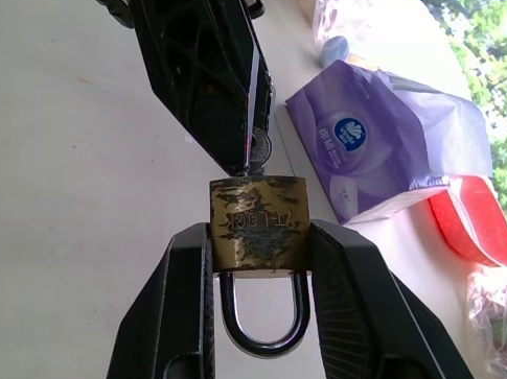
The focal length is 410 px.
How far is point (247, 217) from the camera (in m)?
0.099
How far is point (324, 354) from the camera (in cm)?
8.4
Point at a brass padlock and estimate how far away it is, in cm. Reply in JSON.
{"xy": [259, 226], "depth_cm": 9.8}
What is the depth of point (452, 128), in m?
0.297
